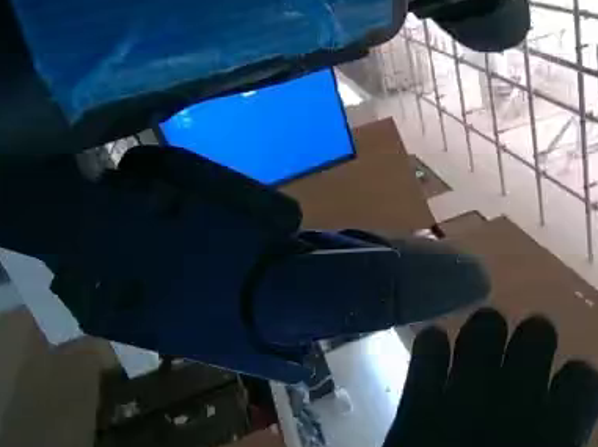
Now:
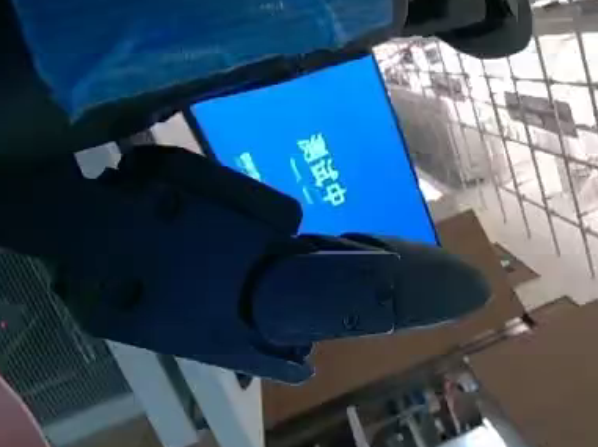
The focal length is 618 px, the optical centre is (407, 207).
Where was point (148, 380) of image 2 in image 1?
[28, 269]
